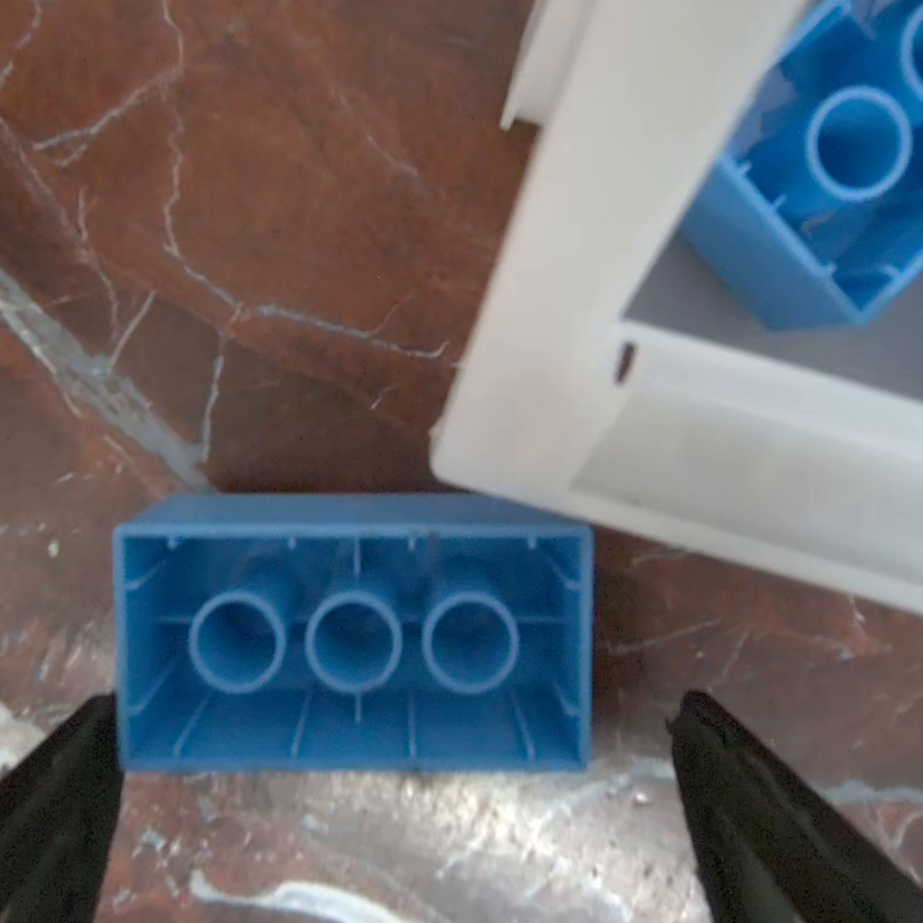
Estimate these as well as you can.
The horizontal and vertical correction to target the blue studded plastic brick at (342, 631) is 1 centimeter to the left and 2 centimeters up.
